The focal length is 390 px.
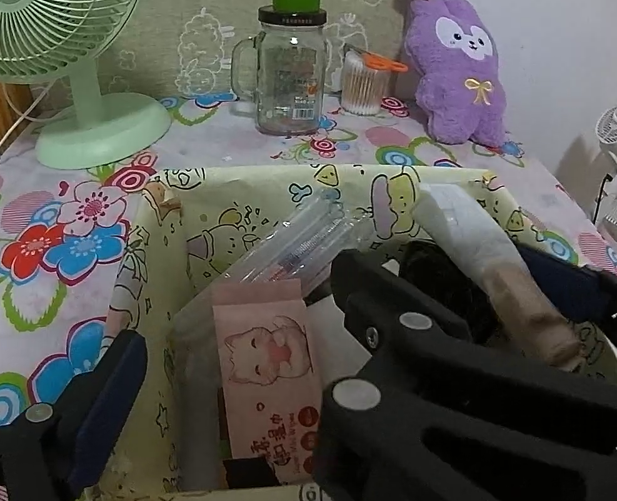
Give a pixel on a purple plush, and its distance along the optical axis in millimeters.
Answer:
(460, 72), 410 millimeters

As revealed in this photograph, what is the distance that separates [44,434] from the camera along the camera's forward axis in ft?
0.19

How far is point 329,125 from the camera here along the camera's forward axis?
17.64 inches

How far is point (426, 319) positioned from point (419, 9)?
0.49 meters

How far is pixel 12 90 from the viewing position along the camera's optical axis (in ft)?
1.25

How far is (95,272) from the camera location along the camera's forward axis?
0.25 m

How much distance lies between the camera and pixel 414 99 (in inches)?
20.58

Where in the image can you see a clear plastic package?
(297, 235)

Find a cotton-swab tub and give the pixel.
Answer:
(365,84)

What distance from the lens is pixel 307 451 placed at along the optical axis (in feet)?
0.46

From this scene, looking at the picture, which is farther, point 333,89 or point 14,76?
point 333,89

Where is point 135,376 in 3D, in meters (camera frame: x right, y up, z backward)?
(-0.045, -0.034, -0.091)

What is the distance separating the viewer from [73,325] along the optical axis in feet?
0.71

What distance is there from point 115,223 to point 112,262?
0.159 feet

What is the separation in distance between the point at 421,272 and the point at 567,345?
66 millimetres

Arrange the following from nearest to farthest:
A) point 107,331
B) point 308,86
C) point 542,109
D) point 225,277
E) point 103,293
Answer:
point 107,331 < point 225,277 < point 103,293 < point 308,86 < point 542,109

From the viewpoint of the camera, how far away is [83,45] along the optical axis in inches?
10.07

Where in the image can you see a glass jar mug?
(289, 72)

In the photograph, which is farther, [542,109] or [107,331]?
[542,109]

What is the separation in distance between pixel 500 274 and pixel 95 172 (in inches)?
14.53

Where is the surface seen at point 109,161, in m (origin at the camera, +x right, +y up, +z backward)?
(-0.206, 0.093, -0.355)

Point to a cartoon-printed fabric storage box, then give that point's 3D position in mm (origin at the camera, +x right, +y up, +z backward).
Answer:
(161,247), at (-67, 1, -167)

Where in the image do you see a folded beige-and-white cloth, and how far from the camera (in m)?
(497, 260), 0.123 m
